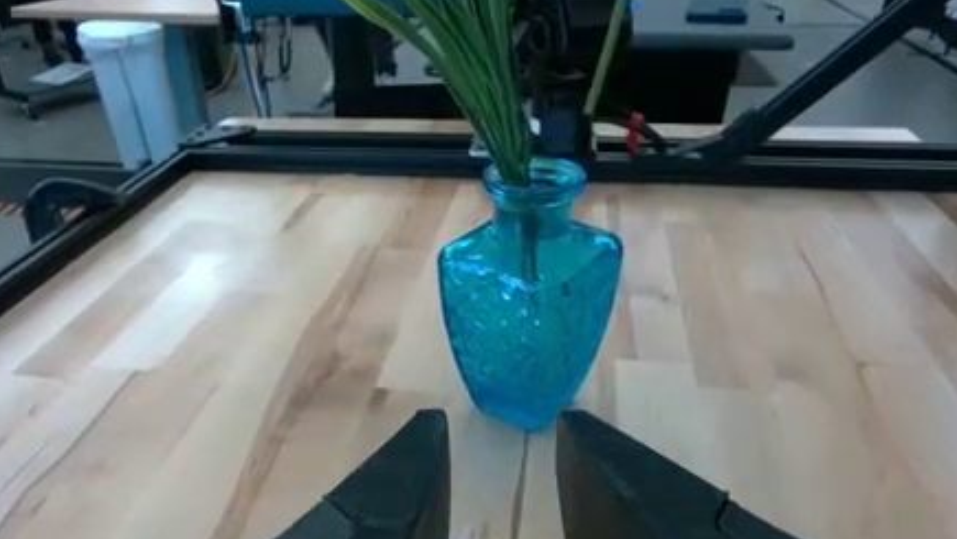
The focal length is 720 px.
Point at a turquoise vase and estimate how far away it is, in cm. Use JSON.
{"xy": [529, 271], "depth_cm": 31.8}
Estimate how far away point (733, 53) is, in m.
0.89
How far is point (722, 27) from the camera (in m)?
0.90
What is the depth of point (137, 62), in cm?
257.6
